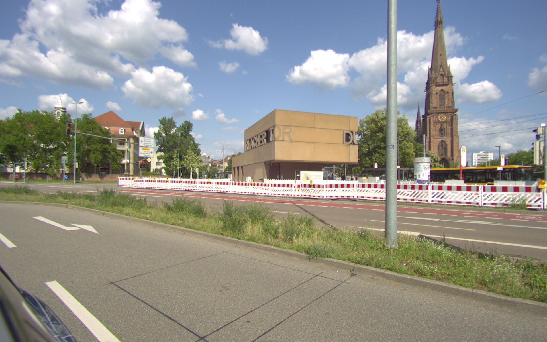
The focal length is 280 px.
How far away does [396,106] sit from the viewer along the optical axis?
16.9 feet

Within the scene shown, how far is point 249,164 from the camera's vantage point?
35737mm

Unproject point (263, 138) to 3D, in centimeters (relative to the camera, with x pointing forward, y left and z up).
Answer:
(3030, 64, 322)

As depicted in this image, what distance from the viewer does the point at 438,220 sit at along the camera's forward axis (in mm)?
9933

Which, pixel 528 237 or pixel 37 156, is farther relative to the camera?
pixel 37 156

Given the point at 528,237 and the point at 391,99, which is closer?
the point at 391,99

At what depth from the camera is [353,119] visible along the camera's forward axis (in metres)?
29.3

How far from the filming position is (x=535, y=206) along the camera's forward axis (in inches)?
473

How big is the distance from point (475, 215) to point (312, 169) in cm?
2132

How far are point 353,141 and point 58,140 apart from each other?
82223mm

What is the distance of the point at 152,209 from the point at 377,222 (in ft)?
29.6

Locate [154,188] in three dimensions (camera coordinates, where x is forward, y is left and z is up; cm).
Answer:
(3119, 1259, -200)

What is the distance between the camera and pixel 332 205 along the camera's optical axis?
15285 millimetres

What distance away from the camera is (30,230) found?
25.5 ft

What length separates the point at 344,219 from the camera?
10.2 m

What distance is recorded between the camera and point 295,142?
27.2 meters

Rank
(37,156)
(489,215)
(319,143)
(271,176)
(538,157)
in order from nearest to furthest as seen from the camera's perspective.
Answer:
(489,215) < (538,157) < (319,143) < (271,176) < (37,156)

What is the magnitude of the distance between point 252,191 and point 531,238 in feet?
71.2

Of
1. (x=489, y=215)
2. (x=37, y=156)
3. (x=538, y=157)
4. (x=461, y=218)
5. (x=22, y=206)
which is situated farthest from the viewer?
(x=37, y=156)

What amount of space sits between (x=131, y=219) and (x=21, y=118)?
3536 inches

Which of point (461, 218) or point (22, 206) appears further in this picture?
point (22, 206)

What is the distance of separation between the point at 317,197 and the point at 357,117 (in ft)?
44.2

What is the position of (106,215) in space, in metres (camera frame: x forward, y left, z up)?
(10.17, 5.82, -1.58)
